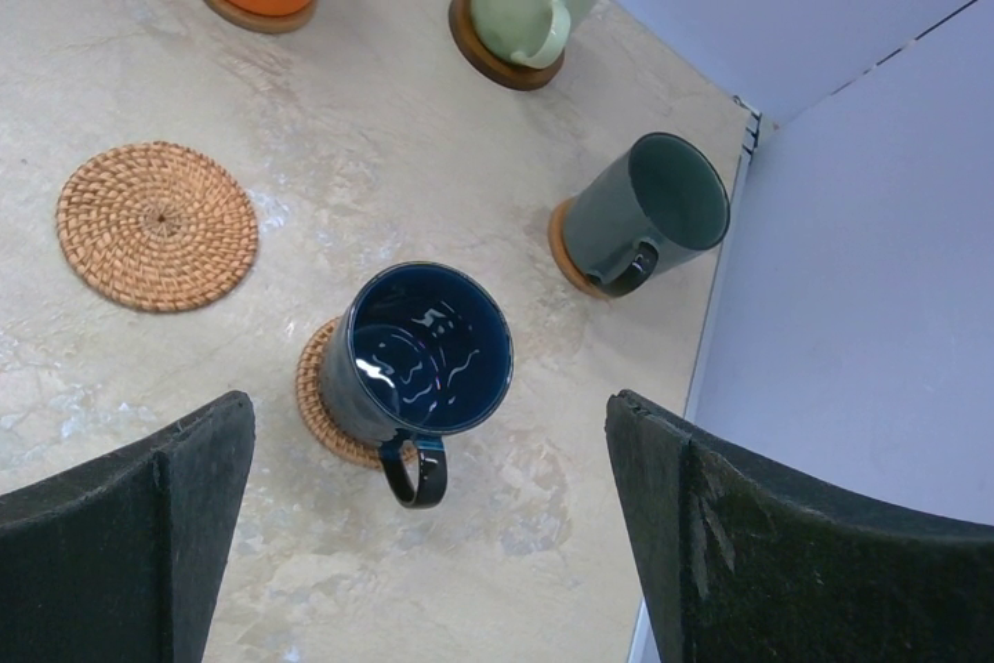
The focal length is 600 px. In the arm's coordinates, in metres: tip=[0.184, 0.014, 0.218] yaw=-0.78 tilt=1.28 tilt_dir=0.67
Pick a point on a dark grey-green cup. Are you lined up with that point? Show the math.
Dark grey-green cup: pixel (646, 220)
Where the gripper would land if it went straight down: (292, 494)
Gap right in the picture ≈ 0.196 m
Gap up in the picture ≈ 0.167 m
Picture right, in the arm's axes = (cos(yaw), sin(yaw)) = (cos(-0.78), sin(-0.78)) = (0.711, -0.703)
Picture up, in the arm's axes = (-sin(yaw), cos(yaw)) = (0.703, 0.711)
Move = gap right × picture right + gap up × picture up = 0.196 × (0.711, -0.703) + 0.167 × (0.703, 0.711) = (0.257, -0.019) m
Target = tip + move = (0.184, 0.014) + (0.257, -0.019) = (0.441, -0.005) m
Distance to move = √(0.257² + (-0.019)²) = 0.258 m
Lined up (within 0.02 m)? 0.258 ≥ 0.02, so no
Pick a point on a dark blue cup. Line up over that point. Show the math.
Dark blue cup: pixel (414, 373)
Where the gripper would land if it went straight down: (292, 494)
Gap right in the picture ≈ 0.068 m
Gap up in the picture ≈ 0.074 m
Picture right, in the arm's axes = (cos(yaw), sin(yaw)) = (cos(-0.78), sin(-0.78)) = (0.711, -0.703)
Picture up, in the arm's axes = (-sin(yaw), cos(yaw)) = (0.703, 0.711)
Move = gap right × picture right + gap up × picture up = 0.068 × (0.711, -0.703) + 0.074 × (0.703, 0.711) = (0.100, 0.005) m
Target = tip + move = (0.184, 0.014) + (0.100, 0.005) = (0.284, 0.019) m
Distance to move = √(0.100² + 0.005²) = 0.100 m
Lined up to begin with (within 0.02 m)? 0.100 ≥ 0.02, so no
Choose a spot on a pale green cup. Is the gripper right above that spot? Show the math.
Pale green cup: pixel (525, 28)
Where the gripper would land if it went straight down: (292, 494)
Gap right in the picture ≈ 0.140 m
Gap up in the picture ≈ 0.345 m
Picture right, in the arm's axes = (cos(yaw), sin(yaw)) = (cos(-0.78), sin(-0.78)) = (0.711, -0.703)
Picture up, in the arm's axes = (-sin(yaw), cos(yaw)) = (0.703, 0.711)
Move = gap right × picture right + gap up × picture up = 0.140 × (0.711, -0.703) + 0.345 × (0.703, 0.711) = (0.342, 0.147) m
Target = tip + move = (0.184, 0.014) + (0.342, 0.147) = (0.526, 0.161) m
Distance to move = √(0.342² + 0.147²) = 0.372 m
Lined up (within 0.02 m)? 0.372 ≥ 0.02, so no
